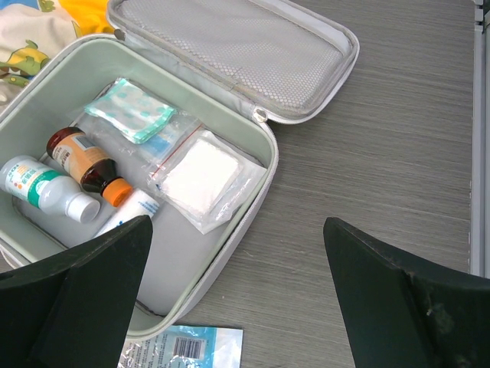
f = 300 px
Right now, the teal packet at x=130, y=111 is 25.8 cm from the gripper tips.
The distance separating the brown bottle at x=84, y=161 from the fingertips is 23.4 cm.
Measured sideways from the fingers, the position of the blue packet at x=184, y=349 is 5.5 cm to the left.
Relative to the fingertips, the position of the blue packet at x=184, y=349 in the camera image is lower.
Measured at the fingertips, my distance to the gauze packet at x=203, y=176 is 18.7 cm.
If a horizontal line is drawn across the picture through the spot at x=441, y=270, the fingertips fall above it.
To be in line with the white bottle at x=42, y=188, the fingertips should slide 20.1 cm to the left.
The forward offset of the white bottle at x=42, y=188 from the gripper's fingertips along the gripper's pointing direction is 11.3 cm.
